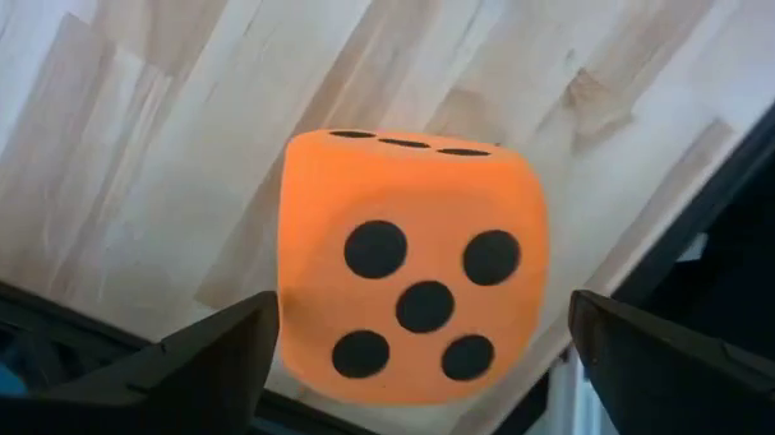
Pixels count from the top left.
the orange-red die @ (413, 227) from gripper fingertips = 2.1 centimeters.
